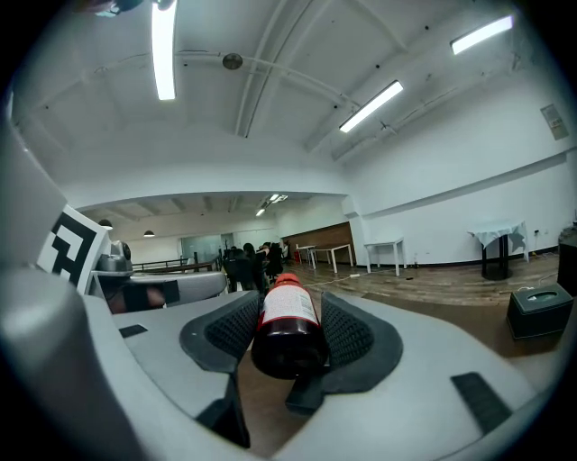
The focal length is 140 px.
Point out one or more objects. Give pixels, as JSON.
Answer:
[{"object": "bottle", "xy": [289, 325]}]

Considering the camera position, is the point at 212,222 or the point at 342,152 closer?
the point at 342,152

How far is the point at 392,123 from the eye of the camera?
225.6 centimetres

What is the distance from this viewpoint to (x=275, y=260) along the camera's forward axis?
12.765 ft

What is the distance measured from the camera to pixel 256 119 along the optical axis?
7.671 ft

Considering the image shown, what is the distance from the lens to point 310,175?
133.58 inches

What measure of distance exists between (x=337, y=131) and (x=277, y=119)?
1489 millimetres

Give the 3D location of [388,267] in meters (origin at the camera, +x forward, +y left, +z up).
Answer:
(3.298, -2.760, -1.135)

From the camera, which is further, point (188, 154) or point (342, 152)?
point (342, 152)

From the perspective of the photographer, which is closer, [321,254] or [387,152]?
[387,152]

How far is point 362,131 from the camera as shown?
2.828m

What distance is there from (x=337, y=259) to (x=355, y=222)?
174.2cm

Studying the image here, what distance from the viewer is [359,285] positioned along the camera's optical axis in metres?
2.731

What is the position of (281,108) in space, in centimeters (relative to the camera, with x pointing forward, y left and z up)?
(224.6, 17.2, 241.8)

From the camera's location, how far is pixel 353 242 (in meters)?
4.190

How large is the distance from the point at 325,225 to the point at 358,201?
72.82 inches

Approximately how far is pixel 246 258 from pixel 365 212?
3.440 m

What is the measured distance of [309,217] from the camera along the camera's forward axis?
20.299 feet
